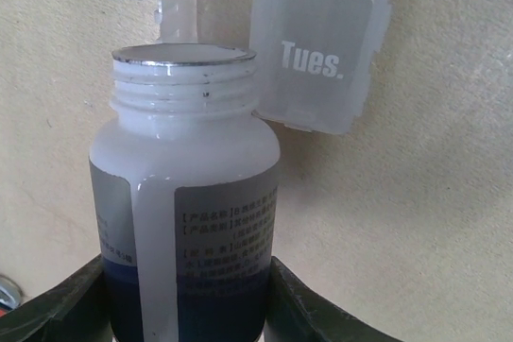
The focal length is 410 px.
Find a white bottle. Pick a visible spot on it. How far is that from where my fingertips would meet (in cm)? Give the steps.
Where the fingertips would meet: pixel (190, 259), depth ≈ 14.8 cm
White bottle: pixel (184, 151), depth ≈ 9.0 cm
Ahead = object depth − fingertip depth = 9.0 − 14.8 = -5.8 cm
Right of the fingertips ≈ 0.1 cm
Down from the fingertips ≈ -3.3 cm
Straight-line distance = √(ahead² + right² + down²) = √((-5.8)² + 0.1² + (-3.3)²) = 6.7 cm
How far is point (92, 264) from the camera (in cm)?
12.4
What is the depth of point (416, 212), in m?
0.15
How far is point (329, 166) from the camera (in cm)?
14.7
